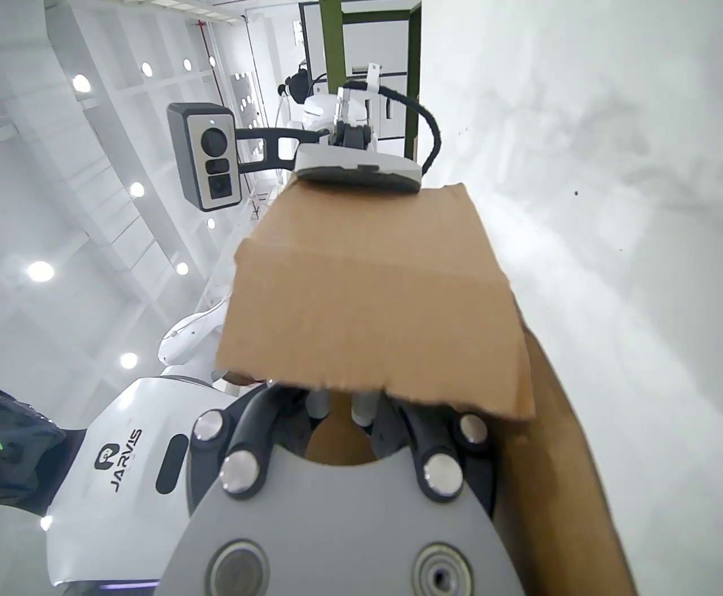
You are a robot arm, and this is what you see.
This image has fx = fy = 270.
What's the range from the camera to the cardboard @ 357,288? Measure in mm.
Looks like 76mm.
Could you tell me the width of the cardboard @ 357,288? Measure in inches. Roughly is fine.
It's about 3in across.
